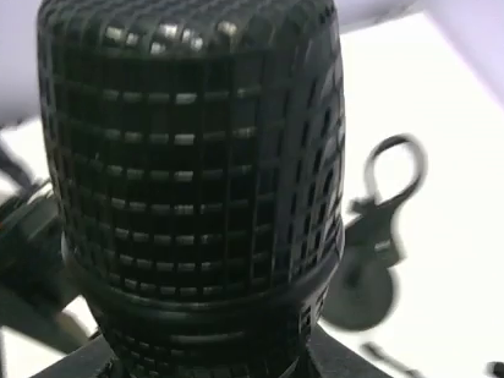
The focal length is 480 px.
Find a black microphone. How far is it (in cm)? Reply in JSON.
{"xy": [192, 72], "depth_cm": 5.6}
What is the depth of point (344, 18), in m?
0.801
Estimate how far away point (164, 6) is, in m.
0.060
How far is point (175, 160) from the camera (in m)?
0.062
